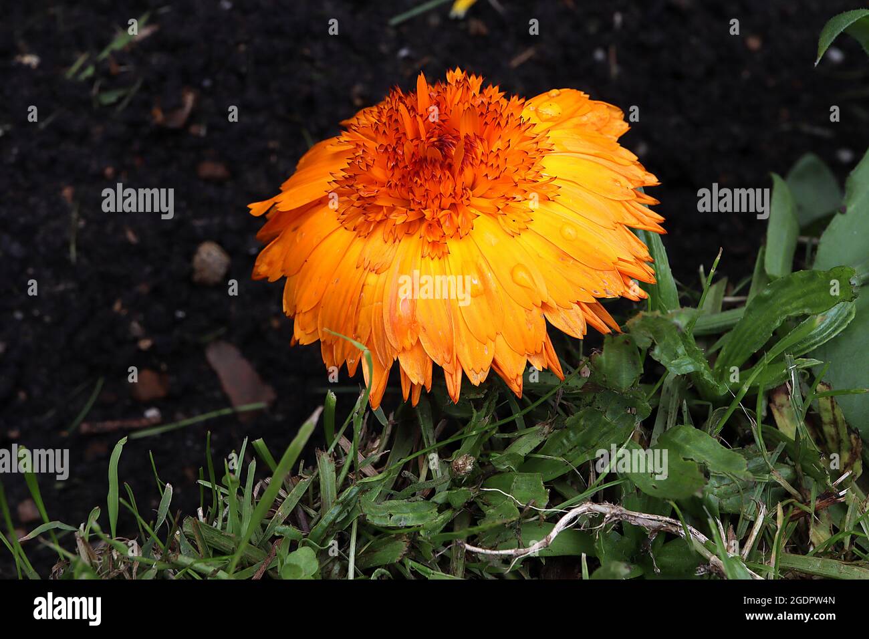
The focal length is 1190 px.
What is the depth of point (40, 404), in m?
0.27
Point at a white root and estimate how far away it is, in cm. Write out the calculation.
Position in the image: (615, 515)
Opposite edges: (464, 544), (761, 578)
Apparent size = √((761 − 464)² + (578 − 544)²) = 299 px
True size ≈ 4.9 cm
Depth = focal length × true size / apparent size = 1190 × 4.9 / 299 = 19.5 cm
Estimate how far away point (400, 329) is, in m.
0.19
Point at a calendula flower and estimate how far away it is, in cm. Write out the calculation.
Position in the image: (458, 233)
Opposite edges: (257, 278), (656, 181)
Apparent size = √((656 − 257)² + (278 − 181)²) = 411 px
True size ≈ 6.7 cm
Depth = focal length × true size / apparent size = 1190 × 6.7 / 411 = 19.4 cm
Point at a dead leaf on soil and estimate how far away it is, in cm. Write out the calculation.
Position in the image: (237, 376)
Opposite edges: (210, 343), (265, 402)
Apparent size = √((265 − 210)² + (402 − 343)²) = 81 px
True size ≈ 1.8 cm
Depth = focal length × true size / apparent size = 1190 × 1.8 / 81 = 26.4 cm
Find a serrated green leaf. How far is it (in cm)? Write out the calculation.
Position in the image: (782, 309)
Opposite edges: (714, 367), (851, 269)
Apparent size = √((851 − 714)² + (367 − 269)²) = 168 px
True size ≈ 3.0 cm
Depth = focal length × true size / apparent size = 1190 × 3.0 / 168 = 21.2 cm
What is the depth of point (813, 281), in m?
0.20
